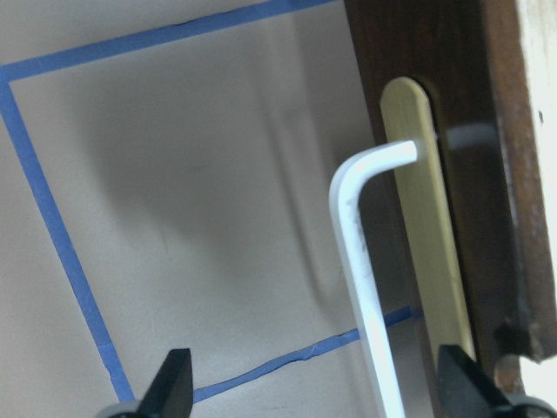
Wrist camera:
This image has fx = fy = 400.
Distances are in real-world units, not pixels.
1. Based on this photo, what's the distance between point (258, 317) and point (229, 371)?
4.5 centimetres.
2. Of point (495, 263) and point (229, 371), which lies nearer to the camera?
Point (495, 263).
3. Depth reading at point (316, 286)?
30.3 centimetres.
